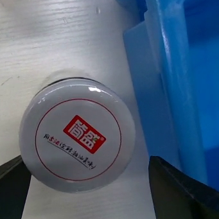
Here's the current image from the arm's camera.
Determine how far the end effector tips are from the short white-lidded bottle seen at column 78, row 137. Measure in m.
0.026m
